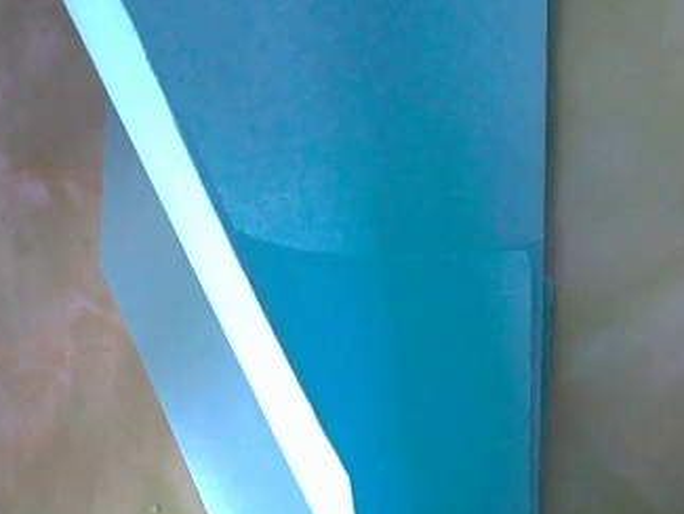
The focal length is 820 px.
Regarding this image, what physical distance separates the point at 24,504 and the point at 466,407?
12.9cm

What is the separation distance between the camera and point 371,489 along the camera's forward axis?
0.098 m

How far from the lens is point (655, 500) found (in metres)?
0.074

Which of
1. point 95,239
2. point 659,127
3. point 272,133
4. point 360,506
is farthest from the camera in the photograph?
point 95,239

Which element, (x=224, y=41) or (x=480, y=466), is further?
(x=224, y=41)

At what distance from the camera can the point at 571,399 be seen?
81 millimetres

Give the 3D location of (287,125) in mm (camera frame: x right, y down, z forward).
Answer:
(-8, -18, 118)

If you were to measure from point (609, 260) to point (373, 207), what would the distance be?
34 mm

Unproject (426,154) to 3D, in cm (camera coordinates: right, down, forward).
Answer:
(1.0, -1.2, 10.0)

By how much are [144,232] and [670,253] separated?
0.312ft

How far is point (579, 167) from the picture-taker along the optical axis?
83mm

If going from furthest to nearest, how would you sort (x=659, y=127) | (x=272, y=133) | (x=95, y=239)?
(x=95, y=239)
(x=272, y=133)
(x=659, y=127)

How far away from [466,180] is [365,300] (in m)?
0.020

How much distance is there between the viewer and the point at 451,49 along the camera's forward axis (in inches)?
3.87

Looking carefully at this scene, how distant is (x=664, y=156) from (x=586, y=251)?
1.2 cm

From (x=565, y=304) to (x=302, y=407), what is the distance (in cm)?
4.1

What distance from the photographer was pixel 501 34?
93 mm

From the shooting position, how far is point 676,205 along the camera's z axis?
0.246 feet

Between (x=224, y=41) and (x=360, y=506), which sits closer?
(x=360, y=506)

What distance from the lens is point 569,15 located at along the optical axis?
8.5 cm

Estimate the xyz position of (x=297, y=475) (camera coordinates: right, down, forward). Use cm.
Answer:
(-0.6, 3.0, 11.2)

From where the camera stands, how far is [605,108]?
0.081m

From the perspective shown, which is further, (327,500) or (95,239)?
(95,239)
